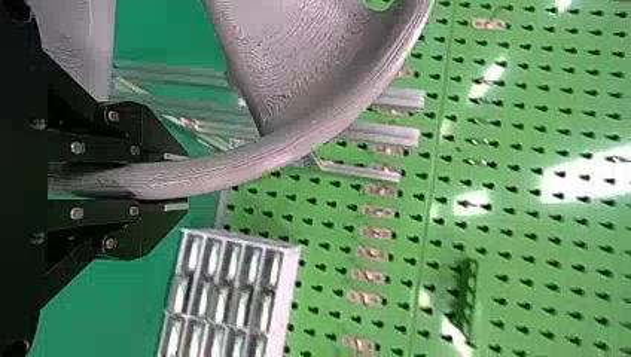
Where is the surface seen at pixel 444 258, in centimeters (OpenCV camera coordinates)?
(28.6, 17.2, 72.0)

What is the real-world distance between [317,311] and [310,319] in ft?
0.077

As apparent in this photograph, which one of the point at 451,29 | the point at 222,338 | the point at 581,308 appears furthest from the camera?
the point at 451,29

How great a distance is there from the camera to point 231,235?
2.241 feet

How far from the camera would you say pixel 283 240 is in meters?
0.775

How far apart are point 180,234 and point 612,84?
101.0 centimetres

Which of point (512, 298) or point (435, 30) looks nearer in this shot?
point (512, 298)

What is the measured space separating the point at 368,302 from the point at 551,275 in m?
0.398

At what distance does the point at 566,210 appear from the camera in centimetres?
70.0

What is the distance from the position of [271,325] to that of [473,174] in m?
0.546

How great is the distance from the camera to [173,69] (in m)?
0.398

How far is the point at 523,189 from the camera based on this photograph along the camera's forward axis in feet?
2.357

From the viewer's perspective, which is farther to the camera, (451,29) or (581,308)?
(451,29)

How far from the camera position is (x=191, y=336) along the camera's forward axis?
61.7 cm

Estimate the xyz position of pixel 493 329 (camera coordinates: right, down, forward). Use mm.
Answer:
(379, 319, 685)

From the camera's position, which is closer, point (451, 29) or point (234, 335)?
point (234, 335)

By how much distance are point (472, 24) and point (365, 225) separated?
1.849ft

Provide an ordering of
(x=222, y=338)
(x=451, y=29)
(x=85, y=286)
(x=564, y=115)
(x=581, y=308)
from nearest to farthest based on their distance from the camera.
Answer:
(x=85, y=286)
(x=222, y=338)
(x=581, y=308)
(x=564, y=115)
(x=451, y=29)

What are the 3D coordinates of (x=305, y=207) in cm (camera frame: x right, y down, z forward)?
(-2.7, 6.3, 77.8)

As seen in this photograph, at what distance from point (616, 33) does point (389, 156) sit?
0.597m

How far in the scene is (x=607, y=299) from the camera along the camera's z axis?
0.670 metres

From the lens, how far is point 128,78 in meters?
0.412

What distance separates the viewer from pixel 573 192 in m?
0.703
